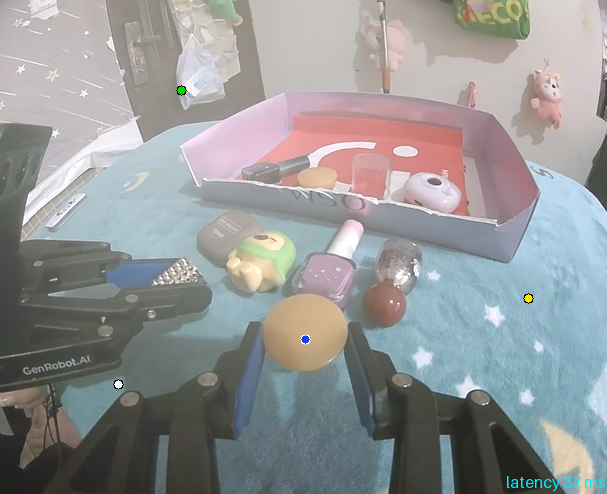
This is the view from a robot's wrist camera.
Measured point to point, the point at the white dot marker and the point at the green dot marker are 1009 mm apart.
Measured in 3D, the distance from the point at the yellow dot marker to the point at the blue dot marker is 168 mm.
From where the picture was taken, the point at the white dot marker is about 134 mm away.
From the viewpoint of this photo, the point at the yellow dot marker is 143 mm away.
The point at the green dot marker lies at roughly 805 mm from the camera.
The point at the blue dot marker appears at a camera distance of 109 mm.
